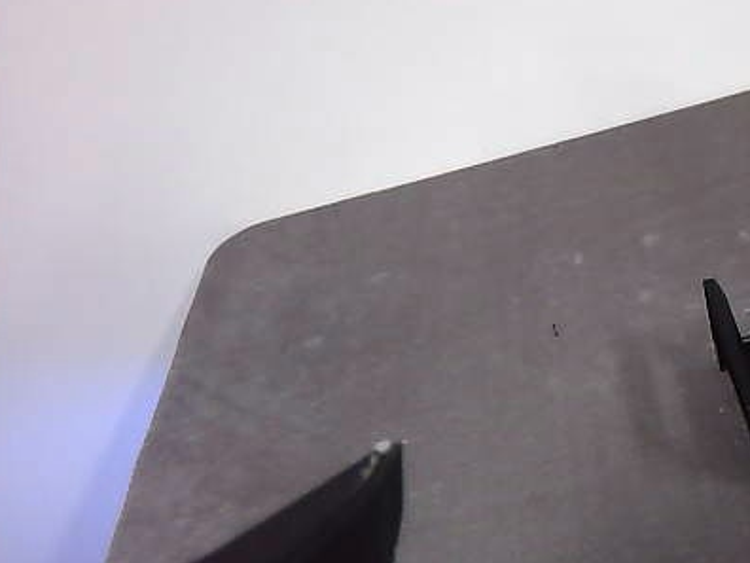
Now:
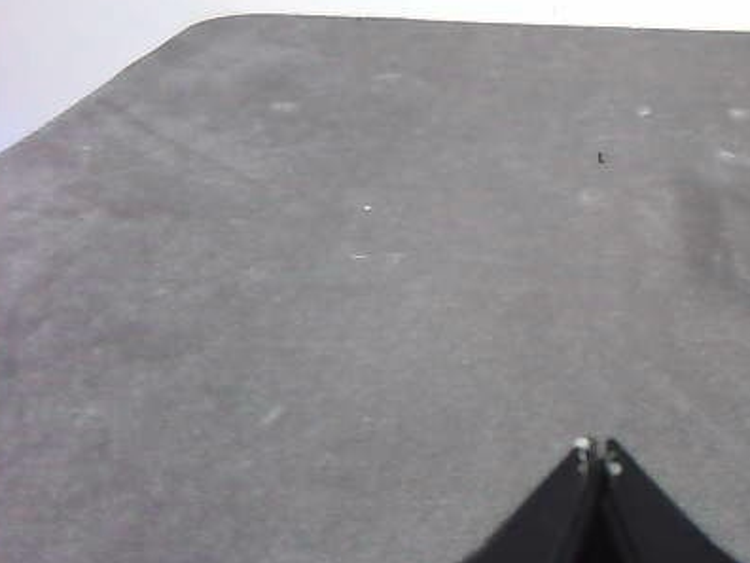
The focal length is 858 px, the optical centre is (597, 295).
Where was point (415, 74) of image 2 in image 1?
[397, 269]
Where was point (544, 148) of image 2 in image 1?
[512, 332]
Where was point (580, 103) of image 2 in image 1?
[528, 264]
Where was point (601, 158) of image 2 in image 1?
[555, 330]
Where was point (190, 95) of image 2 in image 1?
[242, 352]
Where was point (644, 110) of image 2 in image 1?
[578, 258]
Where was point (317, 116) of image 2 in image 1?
[340, 347]
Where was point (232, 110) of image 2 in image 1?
[278, 359]
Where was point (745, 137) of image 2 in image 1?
[657, 269]
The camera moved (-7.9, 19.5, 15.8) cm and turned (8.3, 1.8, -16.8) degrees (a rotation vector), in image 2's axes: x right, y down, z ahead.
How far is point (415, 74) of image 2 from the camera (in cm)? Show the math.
Match in image 1: (397, 269)
Lens distortion: small
With the camera's turn undone = (397, 269) rotated by (-8.3, -1.8, 16.8) degrees = (367, 331)
Shift in y = 331 − 74 = 257 px
Pixels from centre = 331 − 295 = 36 px
Depth = (focal length × move down − pixels from centre × move ahead) / shift = (858 × 19.5 − 36 × 15.8) / 257 = (16731 − 568.8) / 257 = 16162.2 / 257 = 62.9 cm
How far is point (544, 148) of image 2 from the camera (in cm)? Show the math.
Match in image 1: (512, 332)
Lens distortion: small
With the camera's turn undone = (512, 332) rotated by (-8.3, -1.8, 16.8) degrees = (458, 426)
Shift in y = 426 − 148 = 278 px
Pixels from centre = 426 − 295 = 131 px
Depth = (focal length × move down − pixels from centre × move ahead) / shift = (858 × 19.5 − 131 × 15.8) / 278 = (16731 − 2069.8) / 278 = 14661.2 / 278 = 52.7 cm
